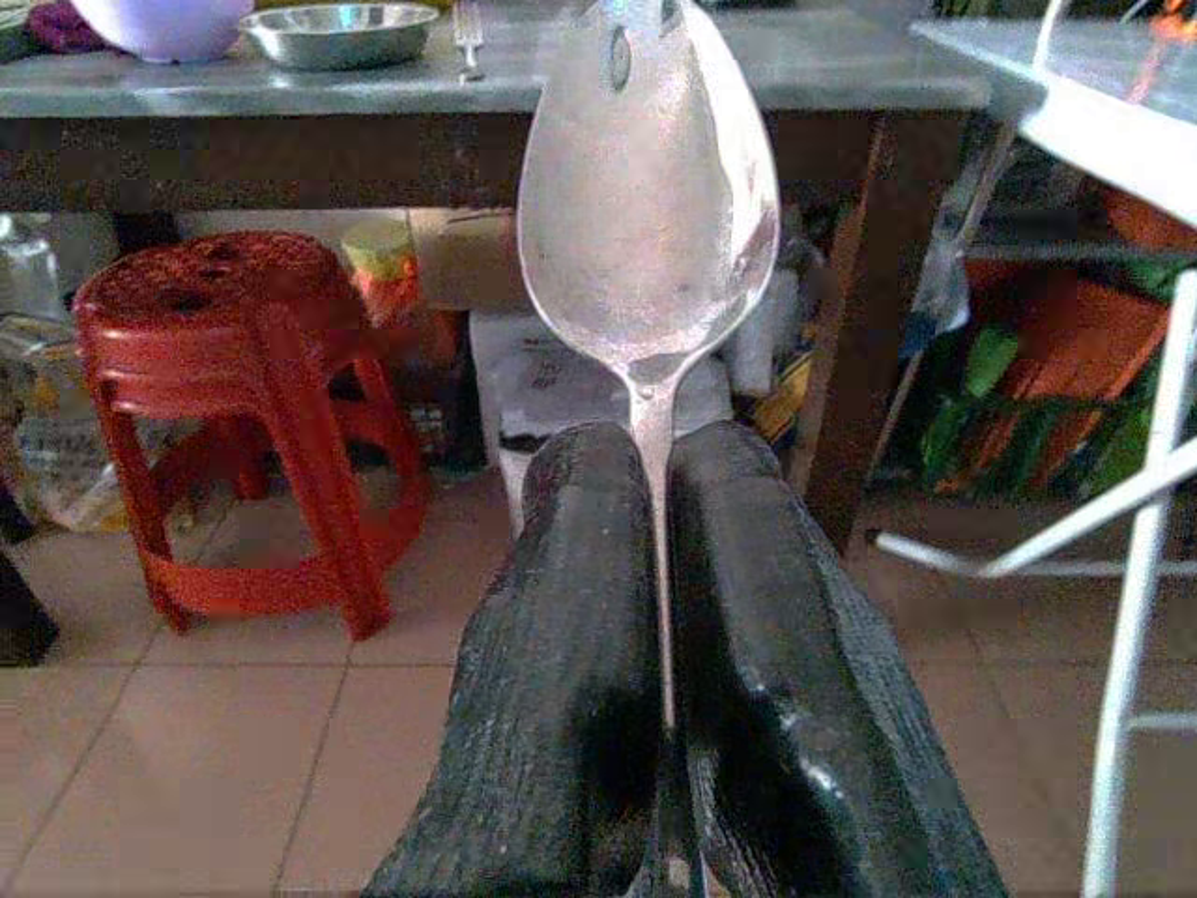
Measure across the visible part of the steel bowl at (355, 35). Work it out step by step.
True size ~ 12.5 cm
Endpoints: (256, 41), (427, 31)
Size in the image = sqrt((427 - 256)**2 + (41 - 31)**2) = 171 px
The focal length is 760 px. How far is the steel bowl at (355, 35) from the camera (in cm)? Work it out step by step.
Distance = focal length * true size / size in the image = 760 * 12.5 / 171 = 55.6 cm
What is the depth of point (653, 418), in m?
0.11
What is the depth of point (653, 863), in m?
0.07
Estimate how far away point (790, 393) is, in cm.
103.9
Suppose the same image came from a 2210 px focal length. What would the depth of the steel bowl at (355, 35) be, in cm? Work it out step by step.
Distance = focal length * true size / size in the image = 2210 * 12.5 / 171 = 161.5 cm
